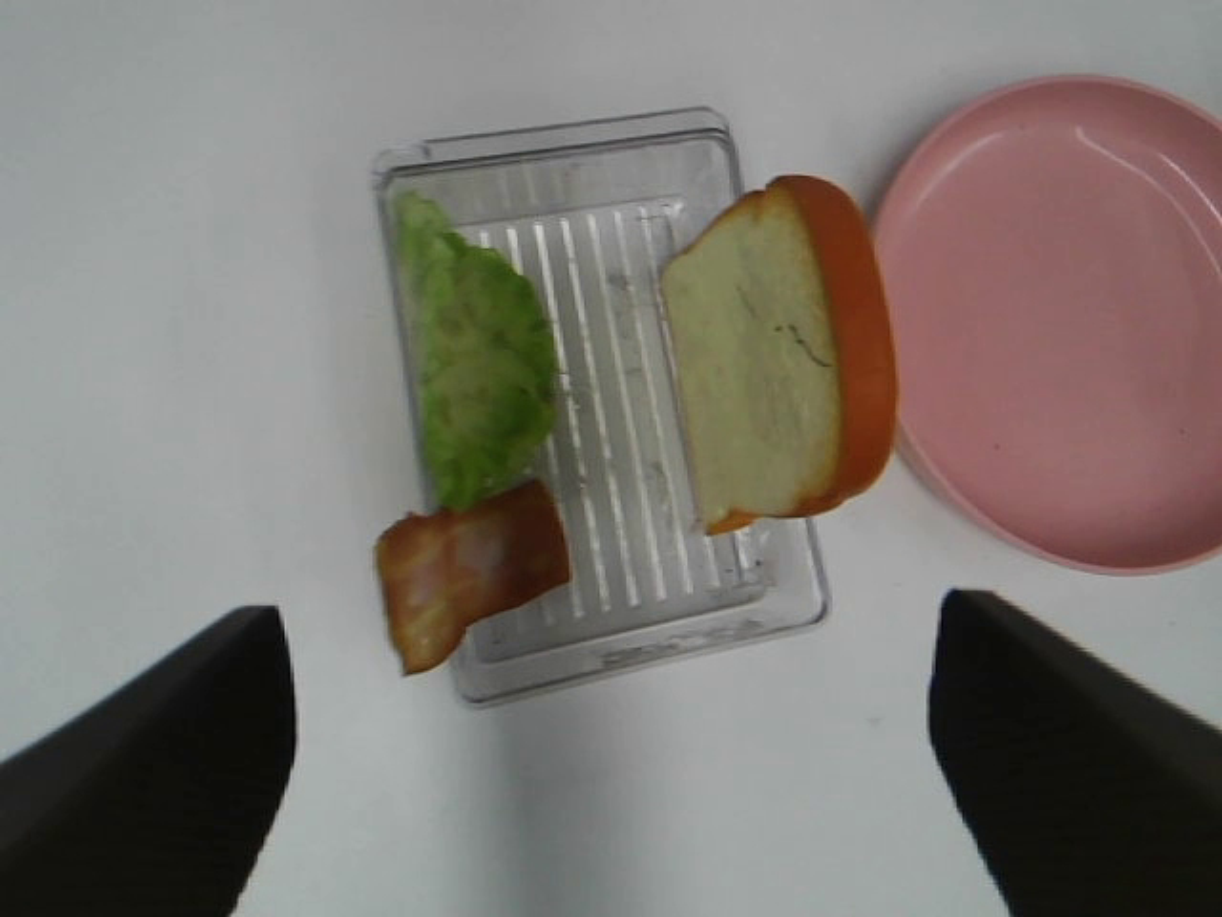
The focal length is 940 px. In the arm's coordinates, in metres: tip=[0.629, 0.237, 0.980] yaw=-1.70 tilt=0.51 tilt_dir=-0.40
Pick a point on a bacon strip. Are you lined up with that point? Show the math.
Bacon strip: pixel (426, 549)
Spot straight below the gripper: (498, 577)
Offset right in the picture ≈ -0.026 m
Offset up in the picture ≈ 0.011 m
Picture right, in the arm's axes = (cos(yaw), sin(yaw)) = (cos(-1.70), sin(-1.70)) = (-0.129, -0.992)
Picture up, in the arm's axes = (-sin(yaw), cos(yaw)) = (0.992, -0.129)
Move = offset right × picture right + offset up × picture up = -0.026 × (-0.129, -0.992) + 0.011 × (0.992, -0.129) = (0.014, 0.024) m
New position = tip + move = (0.629, 0.237) + (0.014, 0.024) = (0.643, 0.261) m
Length of the move = √(0.014² + 0.024²) = 0.028 m
Lined up (within 0.02 m)? 0.028 ≥ 0.02, so no
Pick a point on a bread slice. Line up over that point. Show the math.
Bread slice: pixel (774, 297)
Spot straight below the gripper: (498, 577)
Offset right in the picture ≈ 0.074 m
Offset up in the picture ≈ 0.088 m
Picture right, in the arm's axes = (cos(yaw), sin(yaw)) = (cos(-1.70), sin(-1.70)) = (-0.129, -0.992)
Picture up, in the arm's axes = (-sin(yaw), cos(yaw)) = (0.992, -0.129)
Move = offset right × picture right + offset up × picture up = 0.074 × (-0.129, -0.992) + 0.088 × (0.992, -0.129) = (0.078, -0.085) m
New position = tip + move = (0.629, 0.237) + (0.078, -0.085) = (0.707, 0.152) m
Length of the move = √(0.078² + (-0.085)²) = 0.115 m
Lined up before the move (within 0.02 m)? 0.115 ≥ 0.02, so no
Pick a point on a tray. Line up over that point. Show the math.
Tray: pixel (592, 201)
Spot straight below the gripper: (498, 577)
Offset right in the picture ≈ 0.035 m
Offset up in the picture ≈ 0.154 m
Picture right, in the arm's axes = (cos(yaw), sin(yaw)) = (cos(-1.70), sin(-1.70)) = (-0.129, -0.992)
Picture up, in the arm's axes = (-sin(yaw), cos(yaw)) = (0.992, -0.129)
Move = offset right × picture right + offset up × picture up = 0.035 × (-0.129, -0.992) + 0.154 × (0.992, -0.129) = (0.148, -0.055) m
New position = tip + move = (0.629, 0.237) + (0.148, -0.055) = (0.777, 0.182) m
Length of the move = √(0.148² + (-0.055)²) = 0.158 m
Lined up before the move (within 0.02 m)? 0.158 ≥ 0.02, so no
